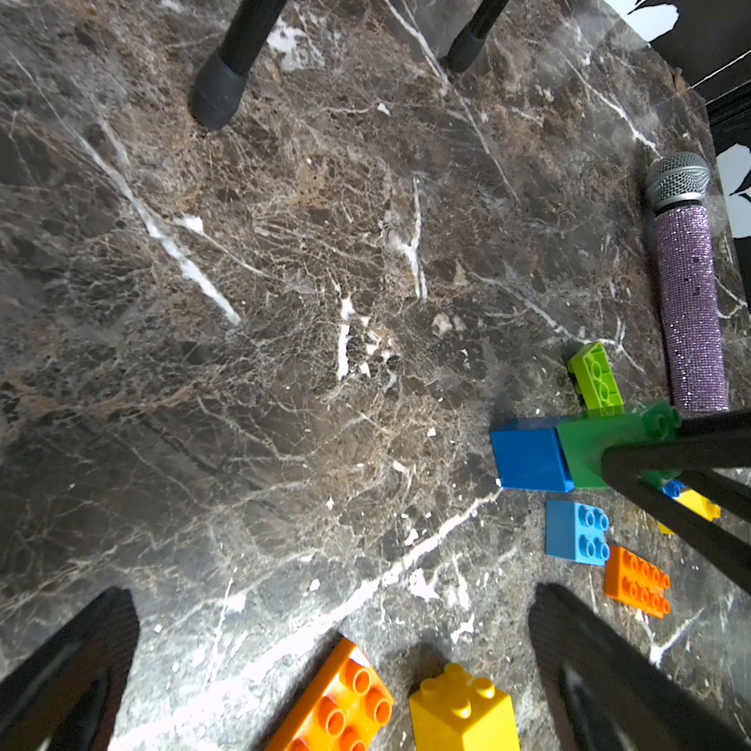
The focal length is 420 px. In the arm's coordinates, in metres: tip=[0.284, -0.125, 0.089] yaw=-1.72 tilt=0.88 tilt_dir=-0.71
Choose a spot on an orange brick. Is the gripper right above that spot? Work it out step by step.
Orange brick: at (339, 715)
Where the gripper would land: (216, 551)
Offset right in the picture: about 0.048 m
Offset up in the picture: about -0.057 m
Picture right, in the arm's axes = (cos(yaw), sin(yaw)) = (cos(-1.72), sin(-1.72)) = (-0.149, -0.989)
Picture up, in the arm's axes = (-sin(yaw), cos(yaw)) = (0.989, -0.149)
Move = offset right * picture right + offset up * picture up = 0.048 * (-0.149, -0.989) + (-0.057) * (0.989, -0.149) = (-0.064, -0.039) m
Target = tip + move = (0.284, -0.125) + (-0.064, -0.039) = (0.220, -0.164) m
Distance to move = sqrt((-0.064)^2 + (-0.039)^2) = 0.075 m
Lined up (within 0.02 m)? 0.075 >= 0.02, so no
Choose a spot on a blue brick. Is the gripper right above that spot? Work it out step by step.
Blue brick: at (577, 522)
Where the gripper would land: (216, 551)
Offset right in the picture: about 0.214 m
Offset up in the picture: about 0.000 m
Picture right, in the arm's axes = (cos(yaw), sin(yaw)) = (cos(-1.72), sin(-1.72)) = (-0.149, -0.989)
Picture up, in the arm's axes = (-sin(yaw), cos(yaw)) = (0.989, -0.149)
Move = offset right * picture right + offset up * picture up = 0.214 * (-0.149, -0.989) + 0.000 * (0.989, -0.149) = (-0.032, -0.212) m
Target = tip + move = (0.284, -0.125) + (-0.032, -0.212) = (0.252, -0.337) m
Distance to move = sqrt((-0.032)^2 + (-0.212)^2) = 0.214 m
Lined up (within 0.02 m)? 0.214 >= 0.02, so no
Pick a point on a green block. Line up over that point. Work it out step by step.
Green block: at (644, 426)
Where the gripper would land: (216, 551)
Offset right in the picture: about 0.167 m
Offset up in the picture: about 0.046 m
Picture right, in the arm's axes = (cos(yaw), sin(yaw)) = (cos(-1.72), sin(-1.72)) = (-0.149, -0.989)
Picture up, in the arm's axes = (-sin(yaw), cos(yaw)) = (0.989, -0.149)
Move = offset right * picture right + offset up * picture up = 0.167 * (-0.149, -0.989) + 0.046 * (0.989, -0.149) = (0.021, -0.172) m
Target = tip + move = (0.284, -0.125) + (0.021, -0.172) = (0.305, -0.297) m
Distance to move = sqrt(0.021^2 + (-0.172)^2) = 0.173 m
Lined up already (within 0.02 m)? 0.173 >= 0.02, so no
